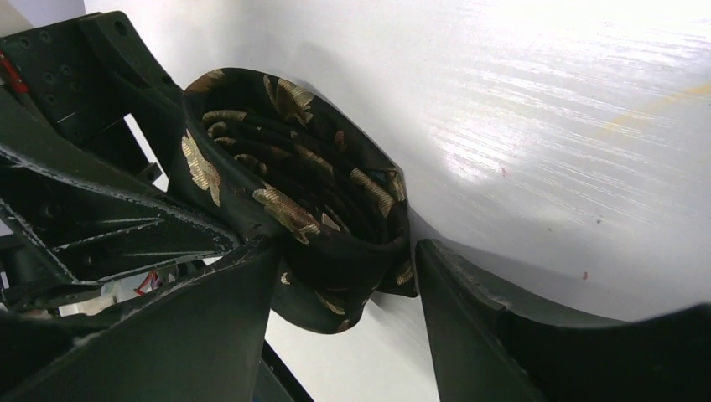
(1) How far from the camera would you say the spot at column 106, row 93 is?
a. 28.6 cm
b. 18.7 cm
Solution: b
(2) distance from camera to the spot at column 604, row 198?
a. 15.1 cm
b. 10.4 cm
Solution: b
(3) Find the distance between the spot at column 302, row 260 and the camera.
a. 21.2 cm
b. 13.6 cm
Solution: b
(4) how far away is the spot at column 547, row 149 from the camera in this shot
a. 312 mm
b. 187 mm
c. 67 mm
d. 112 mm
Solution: d
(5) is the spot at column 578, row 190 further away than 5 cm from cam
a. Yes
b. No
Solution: a
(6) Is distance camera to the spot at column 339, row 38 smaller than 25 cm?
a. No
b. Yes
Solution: b
